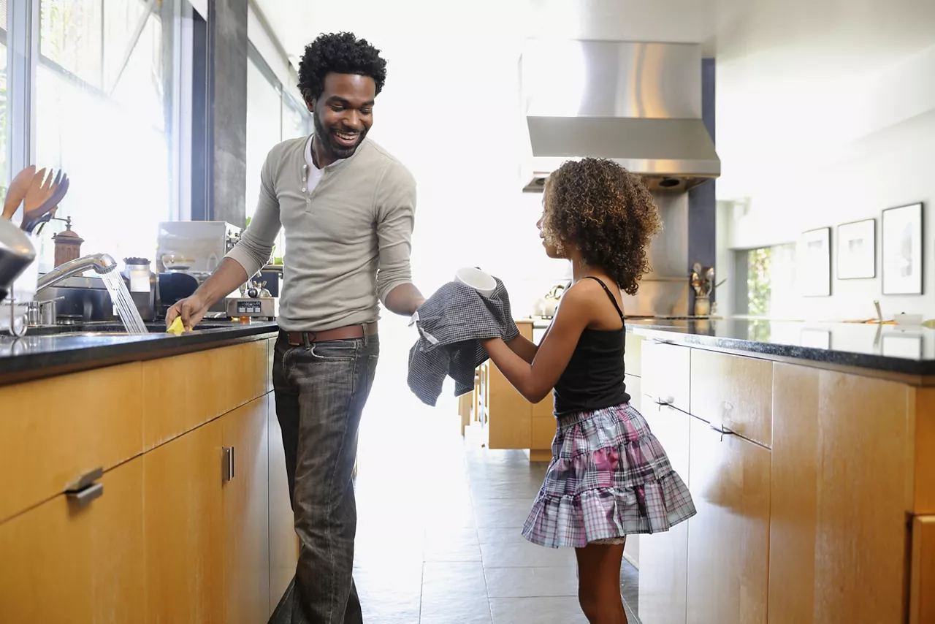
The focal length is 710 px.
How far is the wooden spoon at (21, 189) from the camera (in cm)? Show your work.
Edges: (31, 165), (4, 218)
True size across the view ≈ 12.2 cm
Apparent size = √((31 − 4)² + (218 − 165)²) = 59 px
Distance from the camera = focal length × true size ÷ apparent size = 710 × 12.2 ÷ 59 = 146.8 cm
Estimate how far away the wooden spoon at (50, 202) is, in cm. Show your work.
Edges: (68, 178), (24, 230)
True size across the view ≈ 14.8 cm
Apparent size = √((68 − 24)² + (230 − 178)²) = 68 px
Distance from the camera = focal length × true size ÷ apparent size = 710 × 14.8 ÷ 68 = 154.5 cm
